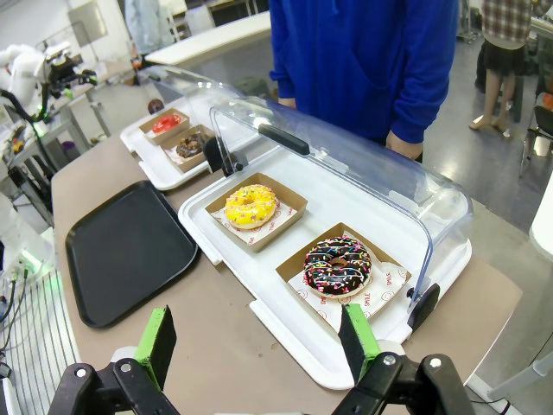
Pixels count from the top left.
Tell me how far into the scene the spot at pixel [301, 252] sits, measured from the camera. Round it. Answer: 46 cm
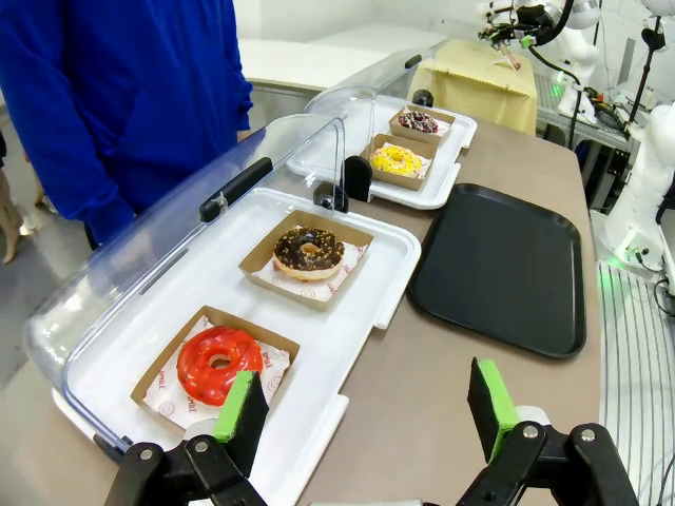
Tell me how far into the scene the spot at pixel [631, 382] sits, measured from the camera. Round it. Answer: 52 cm
